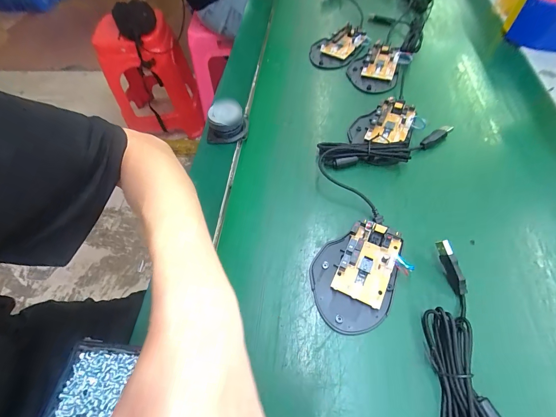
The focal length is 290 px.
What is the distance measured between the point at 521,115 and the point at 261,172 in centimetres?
55.8

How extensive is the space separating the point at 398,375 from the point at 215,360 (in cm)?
14.6

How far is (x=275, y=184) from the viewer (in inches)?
31.97

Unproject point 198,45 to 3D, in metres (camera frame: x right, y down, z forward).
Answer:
(-0.280, -0.573, 1.013)

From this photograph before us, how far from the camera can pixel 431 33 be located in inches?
17.99

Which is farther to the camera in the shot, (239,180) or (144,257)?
(144,257)

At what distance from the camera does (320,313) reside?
0.25 m

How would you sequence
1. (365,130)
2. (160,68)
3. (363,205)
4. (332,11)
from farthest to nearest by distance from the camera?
1. (160,68)
2. (332,11)
3. (365,130)
4. (363,205)

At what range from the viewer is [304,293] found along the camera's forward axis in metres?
0.26

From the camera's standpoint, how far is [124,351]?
22.6 cm

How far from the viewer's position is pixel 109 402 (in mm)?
210

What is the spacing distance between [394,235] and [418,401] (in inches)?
5.10

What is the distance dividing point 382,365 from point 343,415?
0.05 m

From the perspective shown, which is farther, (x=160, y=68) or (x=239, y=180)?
(x=160, y=68)

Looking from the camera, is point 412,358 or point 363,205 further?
point 363,205

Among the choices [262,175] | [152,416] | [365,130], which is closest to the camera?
[152,416]

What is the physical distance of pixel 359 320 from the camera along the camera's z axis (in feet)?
0.79

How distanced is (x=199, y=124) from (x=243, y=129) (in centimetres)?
102.2

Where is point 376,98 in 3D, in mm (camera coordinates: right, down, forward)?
(132, -147, 385)

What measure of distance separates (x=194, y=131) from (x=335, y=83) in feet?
3.41

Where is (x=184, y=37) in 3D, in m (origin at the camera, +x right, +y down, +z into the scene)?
(-0.336, -0.616, 1.040)

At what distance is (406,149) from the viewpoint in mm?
307

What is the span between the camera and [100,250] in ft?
3.55
